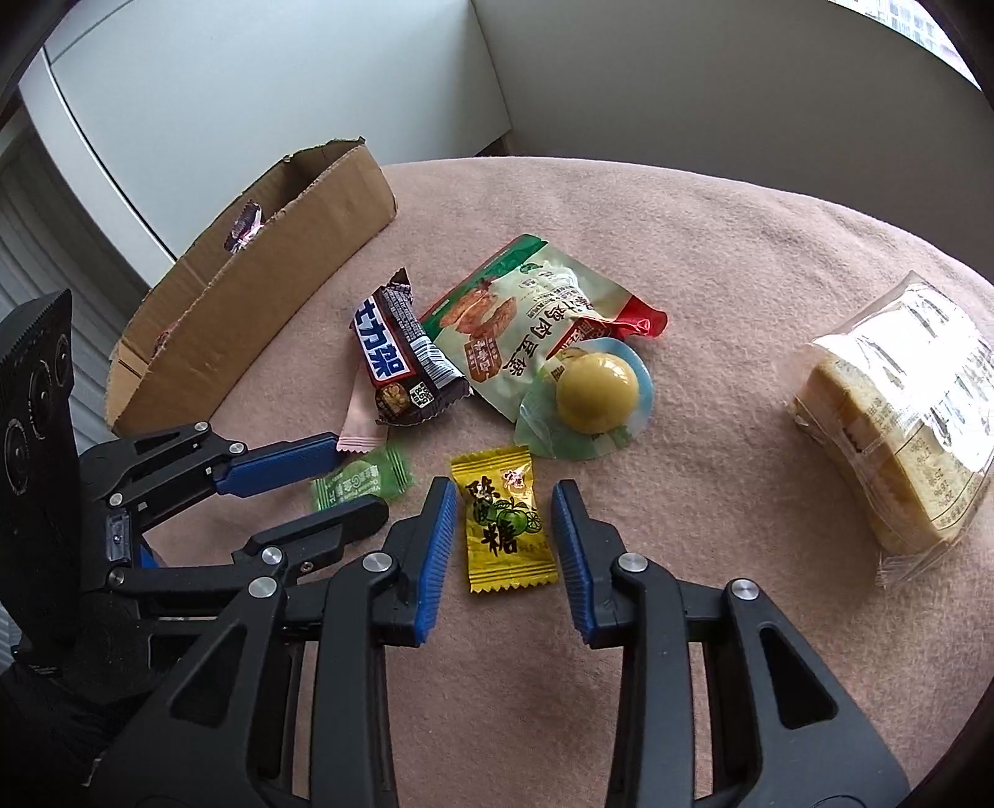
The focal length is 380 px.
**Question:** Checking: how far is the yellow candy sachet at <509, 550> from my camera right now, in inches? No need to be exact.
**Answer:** 5 in

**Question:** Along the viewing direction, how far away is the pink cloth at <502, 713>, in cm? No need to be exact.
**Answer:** 9 cm

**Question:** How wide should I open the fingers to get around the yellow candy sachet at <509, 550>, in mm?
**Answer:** 24 mm

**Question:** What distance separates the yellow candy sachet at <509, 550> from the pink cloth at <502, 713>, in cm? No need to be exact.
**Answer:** 6 cm

